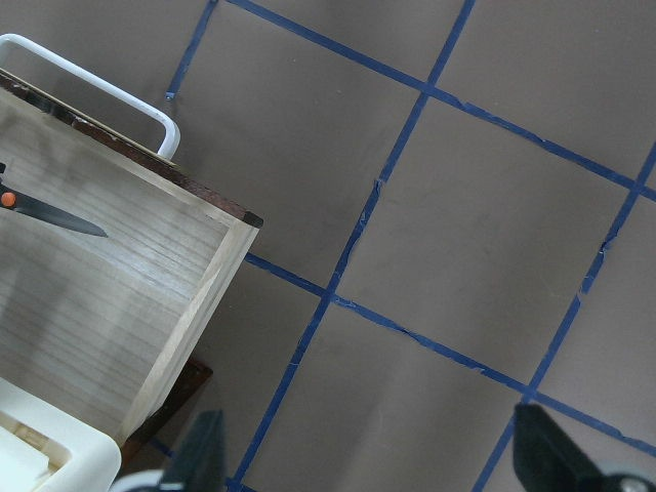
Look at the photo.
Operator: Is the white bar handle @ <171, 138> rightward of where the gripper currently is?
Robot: No
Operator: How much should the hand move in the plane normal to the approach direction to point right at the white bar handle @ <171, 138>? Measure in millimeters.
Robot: 135 mm left and 122 mm up
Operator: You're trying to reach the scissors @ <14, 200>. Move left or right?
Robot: Left
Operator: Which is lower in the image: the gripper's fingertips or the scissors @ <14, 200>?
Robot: The gripper's fingertips
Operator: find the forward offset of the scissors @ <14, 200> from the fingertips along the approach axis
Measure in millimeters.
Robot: 187 mm
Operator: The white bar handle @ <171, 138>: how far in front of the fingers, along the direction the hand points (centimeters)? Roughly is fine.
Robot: 22 cm
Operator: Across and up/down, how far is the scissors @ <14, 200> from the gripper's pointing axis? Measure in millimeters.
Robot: 239 mm left and 74 mm up
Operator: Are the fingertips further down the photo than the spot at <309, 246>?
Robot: Yes
